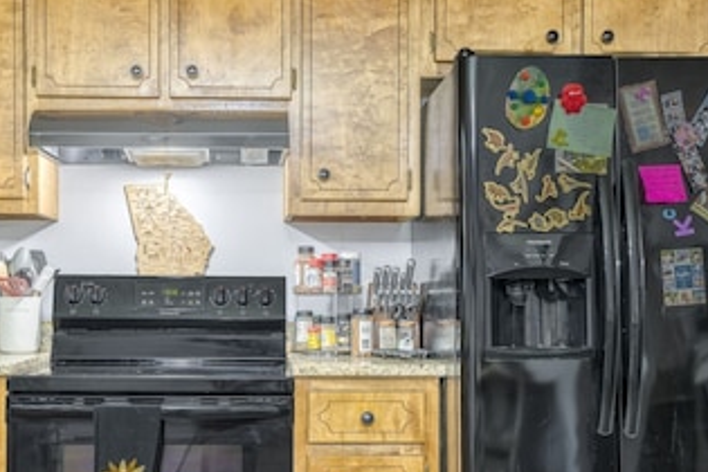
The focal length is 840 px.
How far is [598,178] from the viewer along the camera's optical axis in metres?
2.22

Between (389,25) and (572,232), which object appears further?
(389,25)

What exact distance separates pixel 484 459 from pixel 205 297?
37.5 inches

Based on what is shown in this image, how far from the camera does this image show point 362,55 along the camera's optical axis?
2748 mm

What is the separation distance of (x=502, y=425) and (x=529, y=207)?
0.57 meters

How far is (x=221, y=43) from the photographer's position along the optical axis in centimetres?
270

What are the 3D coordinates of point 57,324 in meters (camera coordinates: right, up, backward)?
(-0.90, -0.27, -2.47)

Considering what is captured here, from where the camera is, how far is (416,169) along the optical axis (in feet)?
9.02

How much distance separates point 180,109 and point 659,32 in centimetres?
155

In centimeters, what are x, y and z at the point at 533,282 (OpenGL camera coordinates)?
(47, -12, -225)

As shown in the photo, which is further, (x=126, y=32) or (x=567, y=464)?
(x=126, y=32)

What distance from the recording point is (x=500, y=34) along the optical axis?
2.78 metres

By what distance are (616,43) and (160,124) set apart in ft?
4.83

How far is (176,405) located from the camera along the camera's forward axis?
2.21m

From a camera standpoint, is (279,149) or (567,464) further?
(279,149)

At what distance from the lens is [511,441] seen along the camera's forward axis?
2.18 m

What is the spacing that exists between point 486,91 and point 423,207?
56cm

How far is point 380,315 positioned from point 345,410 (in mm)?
449

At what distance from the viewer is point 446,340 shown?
7.78 feet

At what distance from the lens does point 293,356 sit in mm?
2686

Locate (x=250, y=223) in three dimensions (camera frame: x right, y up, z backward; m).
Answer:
(-0.37, 0.04, -2.98)
